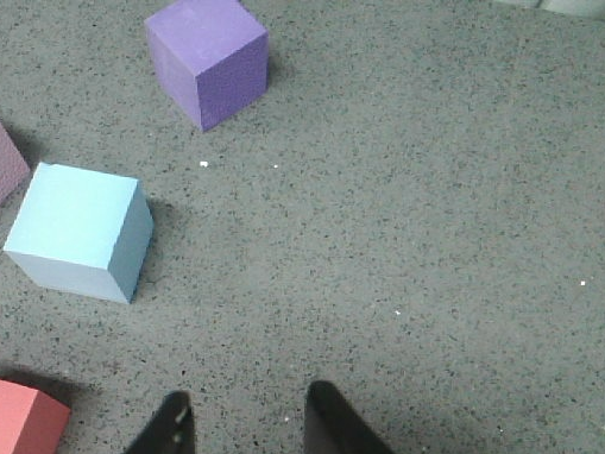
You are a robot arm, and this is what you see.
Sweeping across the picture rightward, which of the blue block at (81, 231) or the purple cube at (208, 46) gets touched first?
The blue block

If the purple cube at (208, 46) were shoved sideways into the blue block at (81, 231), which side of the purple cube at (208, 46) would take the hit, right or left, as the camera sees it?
Left

